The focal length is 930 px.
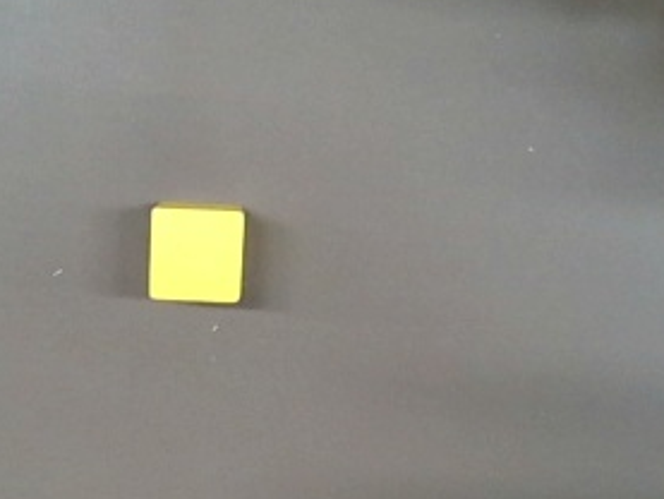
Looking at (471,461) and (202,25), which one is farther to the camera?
(471,461)

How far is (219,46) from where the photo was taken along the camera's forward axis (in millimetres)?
537

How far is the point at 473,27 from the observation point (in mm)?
549

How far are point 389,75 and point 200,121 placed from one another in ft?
0.366

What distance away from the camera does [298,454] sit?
0.569m

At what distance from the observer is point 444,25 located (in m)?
0.548

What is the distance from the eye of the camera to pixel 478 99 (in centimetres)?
55.4

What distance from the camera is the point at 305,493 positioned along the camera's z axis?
0.573m

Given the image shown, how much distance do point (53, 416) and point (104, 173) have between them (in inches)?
6.00

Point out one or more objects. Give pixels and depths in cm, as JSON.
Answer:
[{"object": "yellow block", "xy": [195, 253], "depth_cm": 50.0}]

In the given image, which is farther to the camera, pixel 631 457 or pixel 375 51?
pixel 631 457

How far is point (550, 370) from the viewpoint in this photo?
578mm

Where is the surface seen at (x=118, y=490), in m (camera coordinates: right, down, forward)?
(-0.134, 0.151, 0.562)

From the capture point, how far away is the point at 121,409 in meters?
0.556

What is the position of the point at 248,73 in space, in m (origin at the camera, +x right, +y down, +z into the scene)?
(-0.049, -0.101, 0.540)

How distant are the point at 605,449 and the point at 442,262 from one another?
0.514ft

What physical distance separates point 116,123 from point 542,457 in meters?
0.329
